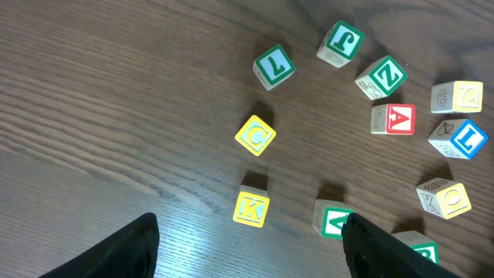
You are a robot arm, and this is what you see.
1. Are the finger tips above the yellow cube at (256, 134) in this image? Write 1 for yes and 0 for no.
0.
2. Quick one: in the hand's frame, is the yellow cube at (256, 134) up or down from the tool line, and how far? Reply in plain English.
Move 1.2 inches down.
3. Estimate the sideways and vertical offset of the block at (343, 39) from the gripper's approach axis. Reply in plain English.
The gripper should go 3.6 inches right and 2.1 inches up.
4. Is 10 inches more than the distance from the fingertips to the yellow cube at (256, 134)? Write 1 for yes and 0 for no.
1
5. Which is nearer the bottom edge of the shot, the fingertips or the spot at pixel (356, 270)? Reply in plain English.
The spot at pixel (356, 270) is closer to the bottom edge than the fingertips.
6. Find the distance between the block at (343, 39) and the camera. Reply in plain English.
I'd estimate 9.6 inches.
